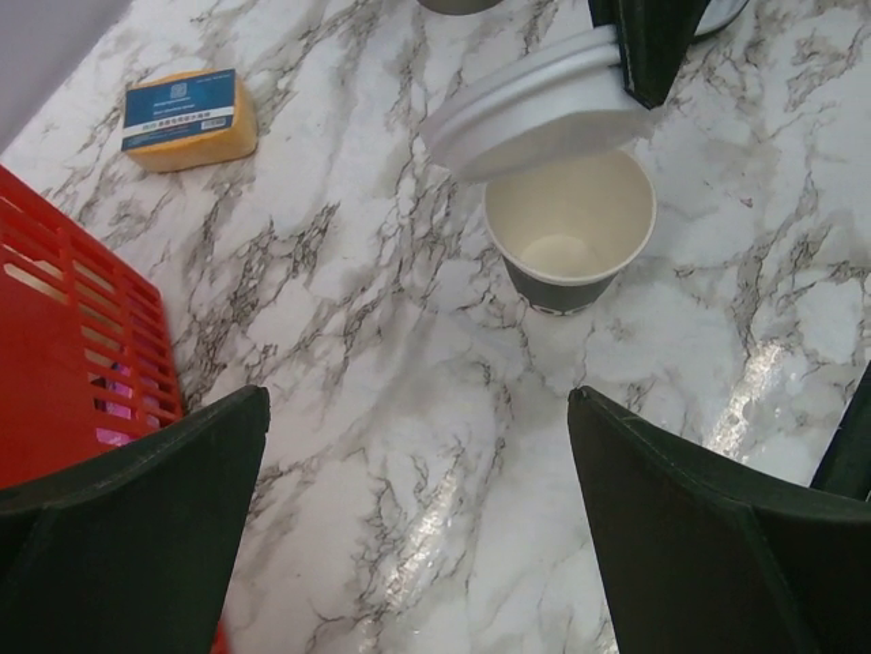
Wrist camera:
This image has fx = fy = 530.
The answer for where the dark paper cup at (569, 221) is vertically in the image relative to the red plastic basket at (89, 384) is up.
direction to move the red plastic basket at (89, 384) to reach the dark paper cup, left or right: right
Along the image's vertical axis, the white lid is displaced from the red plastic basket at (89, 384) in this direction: up.
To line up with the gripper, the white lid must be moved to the left in this image.
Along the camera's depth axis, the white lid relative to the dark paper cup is closer.
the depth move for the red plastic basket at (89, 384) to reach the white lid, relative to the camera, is closer
